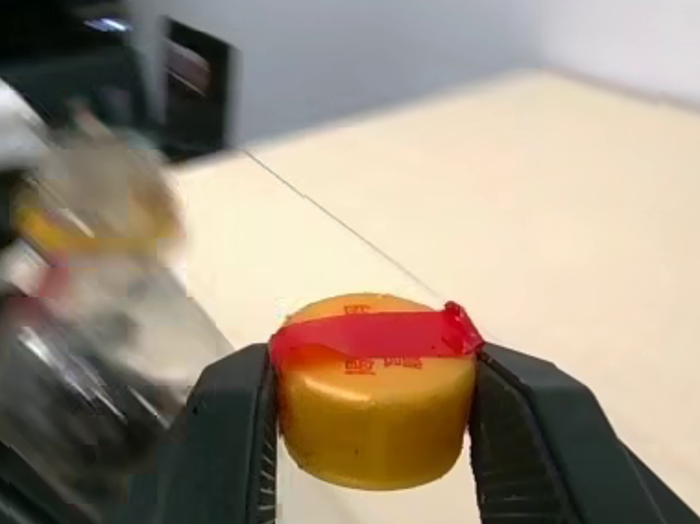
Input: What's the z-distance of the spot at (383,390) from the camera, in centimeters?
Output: The estimated depth of the spot at (383,390) from the camera is 8.8 centimeters.
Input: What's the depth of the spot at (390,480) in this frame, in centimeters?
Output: The spot at (390,480) appears at a camera distance of 9.0 centimeters.
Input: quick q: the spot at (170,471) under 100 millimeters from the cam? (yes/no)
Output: yes
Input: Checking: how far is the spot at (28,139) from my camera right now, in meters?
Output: From the lens, the spot at (28,139) is about 0.171 meters away.
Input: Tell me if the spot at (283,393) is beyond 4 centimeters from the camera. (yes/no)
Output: yes
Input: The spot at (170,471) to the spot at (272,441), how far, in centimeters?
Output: The distance separating the spot at (170,471) and the spot at (272,441) is roughly 1.7 centimeters.
